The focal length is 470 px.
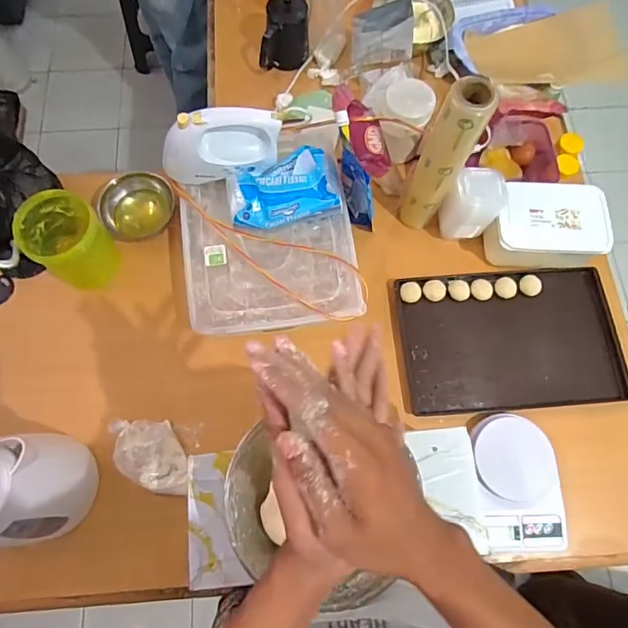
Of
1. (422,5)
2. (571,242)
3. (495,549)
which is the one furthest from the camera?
(422,5)

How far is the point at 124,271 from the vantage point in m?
0.828

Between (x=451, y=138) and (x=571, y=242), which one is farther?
(x=571, y=242)

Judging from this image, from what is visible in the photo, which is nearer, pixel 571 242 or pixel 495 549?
pixel 495 549

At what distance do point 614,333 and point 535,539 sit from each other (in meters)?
0.373

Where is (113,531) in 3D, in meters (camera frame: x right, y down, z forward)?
(-0.305, 0.330, 0.708)

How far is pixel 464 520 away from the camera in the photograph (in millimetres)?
607

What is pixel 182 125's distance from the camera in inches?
28.10

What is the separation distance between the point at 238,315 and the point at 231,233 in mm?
148

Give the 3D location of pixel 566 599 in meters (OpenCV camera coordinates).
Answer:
(0.633, 0.714, 1.200)

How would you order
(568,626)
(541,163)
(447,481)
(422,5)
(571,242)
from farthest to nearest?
(568,626)
(422,5)
(541,163)
(571,242)
(447,481)

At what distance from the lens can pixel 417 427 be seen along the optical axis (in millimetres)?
775

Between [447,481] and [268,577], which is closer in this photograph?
[268,577]

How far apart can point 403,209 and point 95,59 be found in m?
1.684

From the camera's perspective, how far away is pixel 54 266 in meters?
0.727

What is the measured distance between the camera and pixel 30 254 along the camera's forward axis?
73.4 centimetres

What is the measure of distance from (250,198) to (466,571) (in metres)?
0.600

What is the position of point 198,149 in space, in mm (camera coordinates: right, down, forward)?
(-186, -263, 744)

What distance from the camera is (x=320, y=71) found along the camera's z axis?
0.988 meters

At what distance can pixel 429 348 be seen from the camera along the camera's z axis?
2.669 feet

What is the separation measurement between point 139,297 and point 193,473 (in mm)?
352

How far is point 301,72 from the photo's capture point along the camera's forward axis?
0.989 m

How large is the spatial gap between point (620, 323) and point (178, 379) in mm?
772
